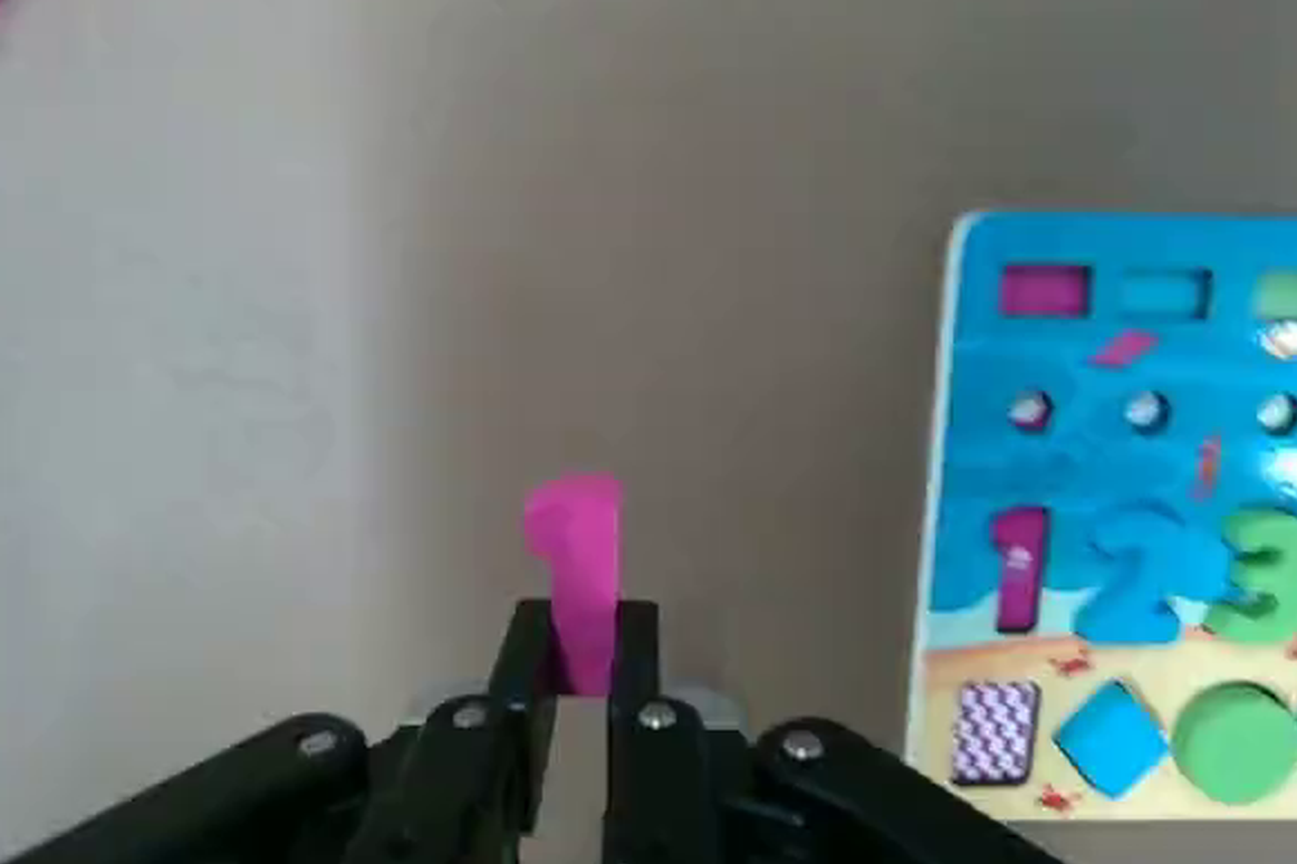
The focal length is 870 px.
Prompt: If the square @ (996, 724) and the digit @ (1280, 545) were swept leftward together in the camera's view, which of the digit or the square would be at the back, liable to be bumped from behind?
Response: the digit

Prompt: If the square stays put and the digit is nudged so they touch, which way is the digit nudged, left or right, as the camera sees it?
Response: left

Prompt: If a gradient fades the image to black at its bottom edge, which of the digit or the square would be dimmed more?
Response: the square

